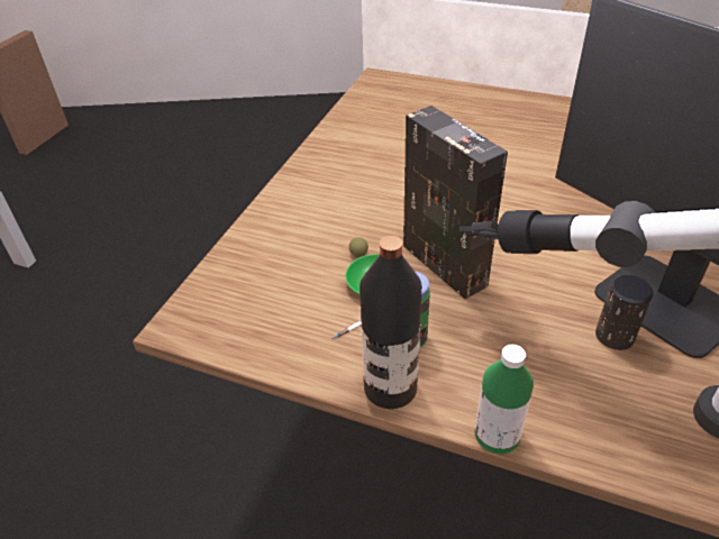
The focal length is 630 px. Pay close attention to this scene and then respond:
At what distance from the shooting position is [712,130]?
0.949 metres

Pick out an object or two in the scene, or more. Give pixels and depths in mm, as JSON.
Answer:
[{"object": "bottle", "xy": [390, 327], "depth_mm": 885}, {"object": "can", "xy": [624, 311], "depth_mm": 1026}, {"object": "box", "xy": [451, 198], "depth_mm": 1092}]

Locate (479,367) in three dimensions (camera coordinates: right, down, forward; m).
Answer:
(0.202, 0.166, 1.071)

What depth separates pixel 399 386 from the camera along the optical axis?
0.979m

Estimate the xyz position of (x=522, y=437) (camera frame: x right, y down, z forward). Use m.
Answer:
(0.250, 0.257, 0.970)

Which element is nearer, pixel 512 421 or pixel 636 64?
pixel 512 421

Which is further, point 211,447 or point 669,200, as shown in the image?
point 211,447

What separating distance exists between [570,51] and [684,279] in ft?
2.677

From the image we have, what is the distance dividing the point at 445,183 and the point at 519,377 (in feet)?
1.252

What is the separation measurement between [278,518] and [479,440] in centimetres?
103.5

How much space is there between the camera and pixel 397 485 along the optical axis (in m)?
1.860

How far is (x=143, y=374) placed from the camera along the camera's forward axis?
2195mm

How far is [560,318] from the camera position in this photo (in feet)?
3.767

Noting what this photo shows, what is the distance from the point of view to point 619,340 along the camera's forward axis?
1069 mm

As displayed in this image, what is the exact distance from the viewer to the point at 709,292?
1170mm

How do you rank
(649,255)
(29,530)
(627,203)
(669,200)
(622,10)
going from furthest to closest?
1. (29,530)
2. (649,255)
3. (669,200)
4. (622,10)
5. (627,203)

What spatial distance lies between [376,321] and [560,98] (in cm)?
115.3

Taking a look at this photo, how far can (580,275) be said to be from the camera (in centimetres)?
122.9
